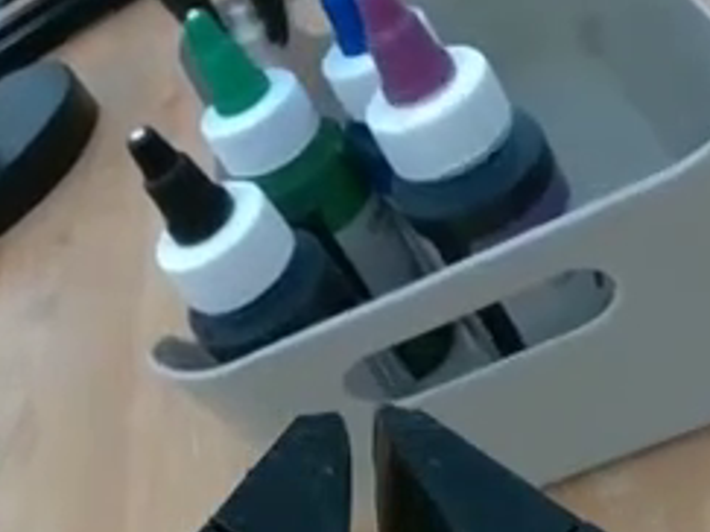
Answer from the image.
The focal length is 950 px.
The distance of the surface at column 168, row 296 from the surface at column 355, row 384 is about 19.8 centimeters.
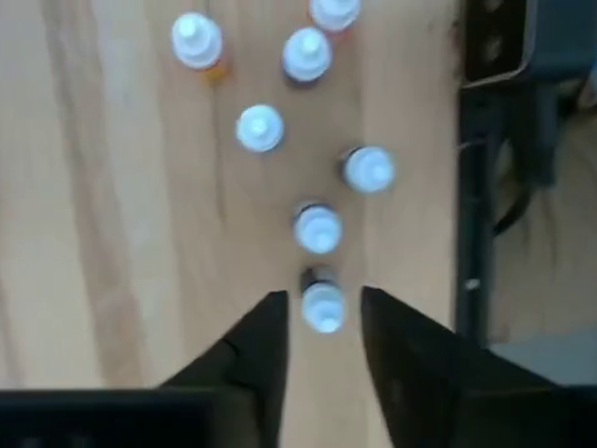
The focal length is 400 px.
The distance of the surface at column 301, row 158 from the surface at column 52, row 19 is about 12.5 centimeters.
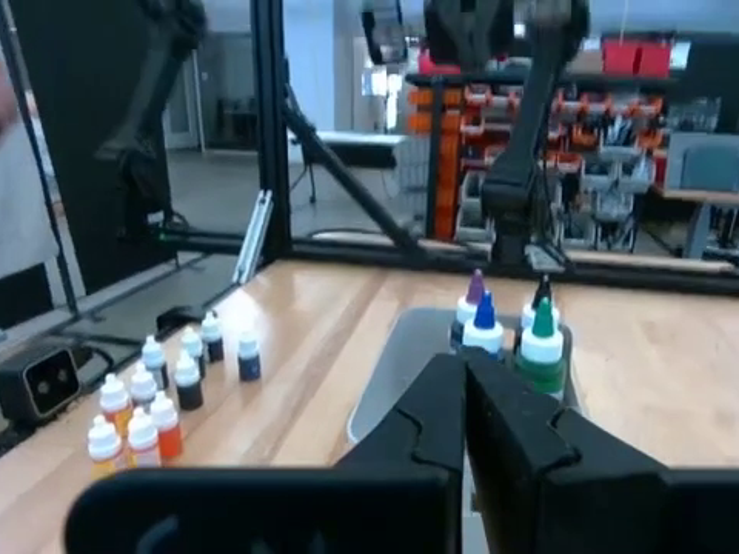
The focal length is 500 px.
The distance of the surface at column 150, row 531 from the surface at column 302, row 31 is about 523.0 centimeters.
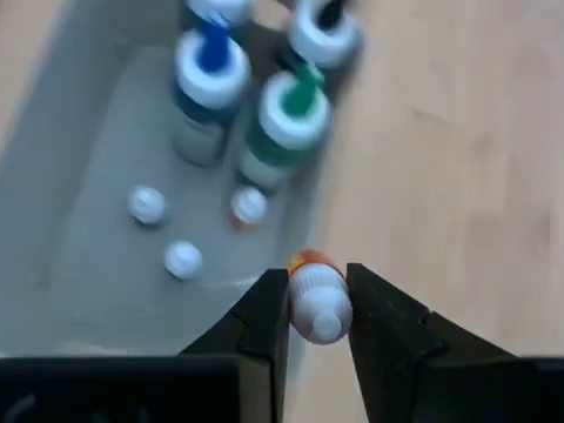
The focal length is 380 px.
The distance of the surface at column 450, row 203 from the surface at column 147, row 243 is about 21.7 centimeters.
